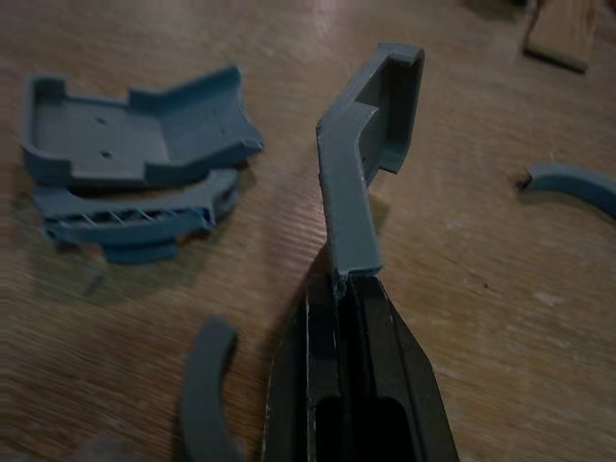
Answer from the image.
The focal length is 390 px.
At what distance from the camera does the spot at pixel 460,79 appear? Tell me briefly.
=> Its depth is about 8.7 in.
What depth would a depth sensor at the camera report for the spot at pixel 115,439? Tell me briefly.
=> The depth is 3.7 in.
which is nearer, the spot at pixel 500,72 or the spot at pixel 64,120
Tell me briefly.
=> The spot at pixel 64,120, by the look of it.
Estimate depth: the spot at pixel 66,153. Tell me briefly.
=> Around 4.9 in.
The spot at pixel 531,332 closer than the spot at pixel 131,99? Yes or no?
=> Yes.
